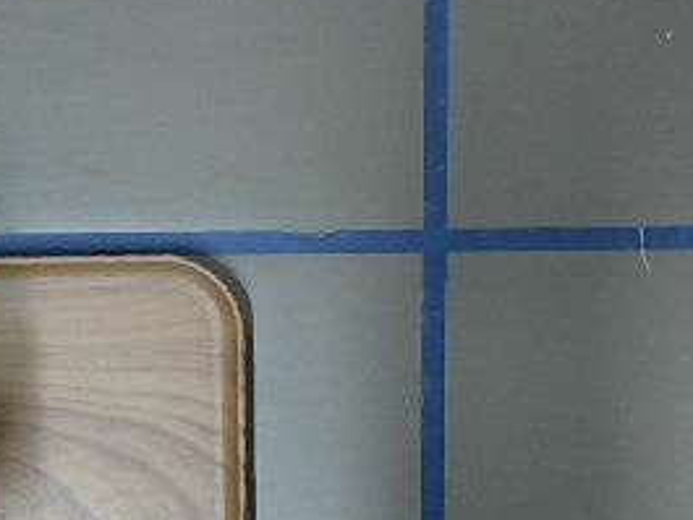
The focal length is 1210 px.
Question: Checking: how far is the surface at <579, 134> from the surface at <307, 126>, in cm?
Answer: 11.4

Question: Give me the range from the camera to the surface at <579, 134>. (Unit: cm)
Answer: 52.0

Question: What distance is the surface at <477, 121> from the camera at, in cm?
Answer: 51.8

Question: Please tell me the depth of the surface at <307, 126> as seen from the camera. (Unit: cm)
Answer: 51.4

Question: Along the viewing direction, how far away is the surface at <503, 385>, in cm?
Answer: 52.3

Question: please estimate depth for the surface at <283, 58>
(Unit: cm)
Answer: 51.2

